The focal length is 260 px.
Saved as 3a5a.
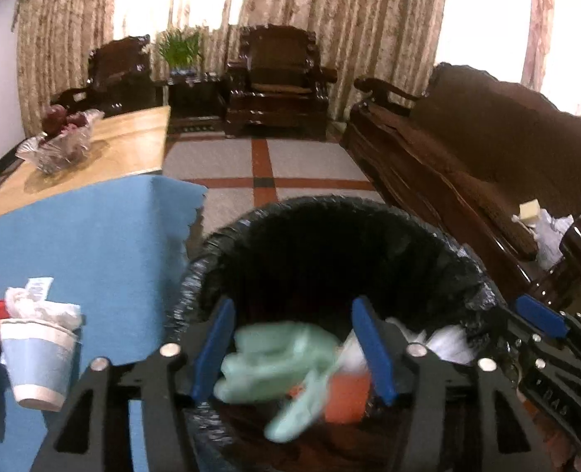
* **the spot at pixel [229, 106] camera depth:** 67.4 in
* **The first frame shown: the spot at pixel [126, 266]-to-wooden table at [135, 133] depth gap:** 12.5 in
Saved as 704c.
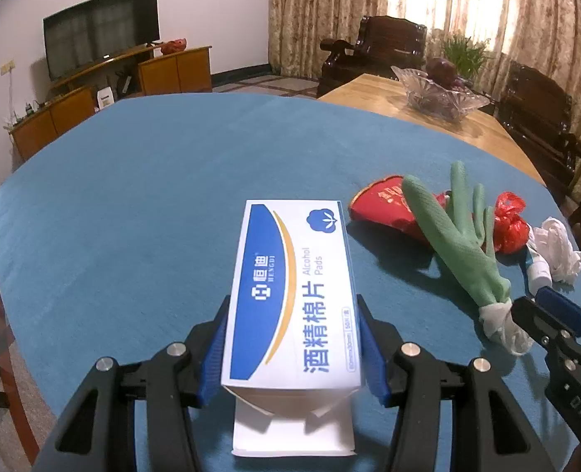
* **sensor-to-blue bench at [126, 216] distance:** 8.9 in
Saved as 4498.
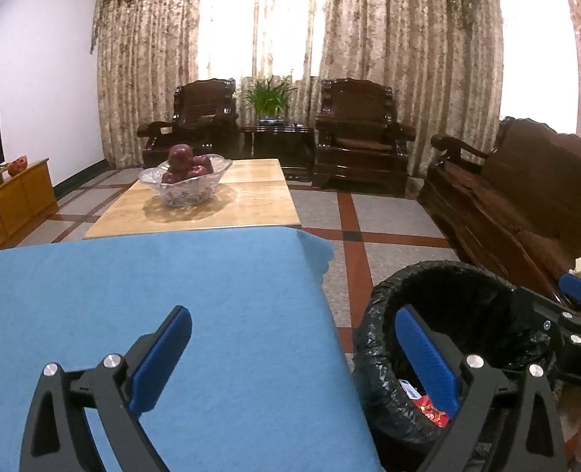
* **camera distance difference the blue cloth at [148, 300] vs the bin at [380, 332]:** 3.0 in
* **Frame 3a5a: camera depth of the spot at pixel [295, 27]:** 74.8 in
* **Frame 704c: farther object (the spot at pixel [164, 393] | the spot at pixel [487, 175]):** the spot at pixel [487, 175]
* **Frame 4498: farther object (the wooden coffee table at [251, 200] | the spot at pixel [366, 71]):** the spot at pixel [366, 71]
